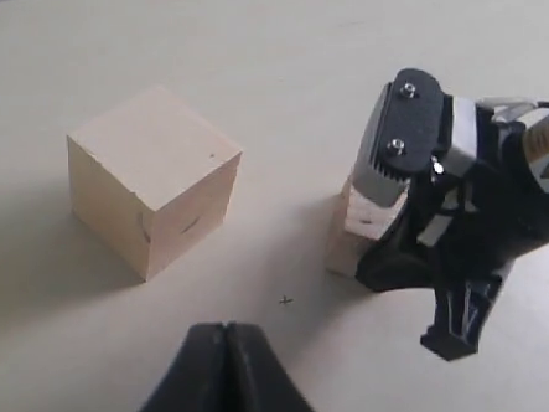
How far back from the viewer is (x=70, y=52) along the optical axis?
531mm

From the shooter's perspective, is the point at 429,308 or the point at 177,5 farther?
the point at 177,5

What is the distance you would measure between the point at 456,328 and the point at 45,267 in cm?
25.7

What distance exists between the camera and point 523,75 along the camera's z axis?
64.9 centimetres

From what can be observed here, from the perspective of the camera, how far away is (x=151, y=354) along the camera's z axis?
14.79 inches

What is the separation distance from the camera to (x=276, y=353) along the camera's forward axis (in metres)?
0.396

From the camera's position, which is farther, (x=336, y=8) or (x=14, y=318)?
(x=336, y=8)

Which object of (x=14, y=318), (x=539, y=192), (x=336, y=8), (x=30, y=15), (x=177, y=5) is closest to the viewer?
(x=539, y=192)

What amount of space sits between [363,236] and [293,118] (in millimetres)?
170

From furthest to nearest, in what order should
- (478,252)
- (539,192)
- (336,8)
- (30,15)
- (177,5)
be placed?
(336,8) > (177,5) > (30,15) > (478,252) > (539,192)

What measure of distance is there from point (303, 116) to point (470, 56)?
22.0 cm

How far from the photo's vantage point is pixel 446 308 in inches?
13.04

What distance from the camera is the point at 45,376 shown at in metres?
0.352

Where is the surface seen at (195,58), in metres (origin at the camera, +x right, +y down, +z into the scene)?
(-0.073, -0.136, 0.561)

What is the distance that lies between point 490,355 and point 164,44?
37.9 cm

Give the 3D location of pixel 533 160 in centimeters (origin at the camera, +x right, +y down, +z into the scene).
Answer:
(11.7, -2.1, 29.1)

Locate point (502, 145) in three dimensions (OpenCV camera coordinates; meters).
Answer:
(0.110, -0.029, 0.307)

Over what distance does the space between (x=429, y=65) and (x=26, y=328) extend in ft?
1.500

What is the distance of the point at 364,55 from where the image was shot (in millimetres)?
617

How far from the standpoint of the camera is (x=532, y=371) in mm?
431

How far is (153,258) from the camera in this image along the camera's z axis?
15.29 inches

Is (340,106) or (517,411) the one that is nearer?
(517,411)

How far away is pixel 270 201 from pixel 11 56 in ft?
0.848
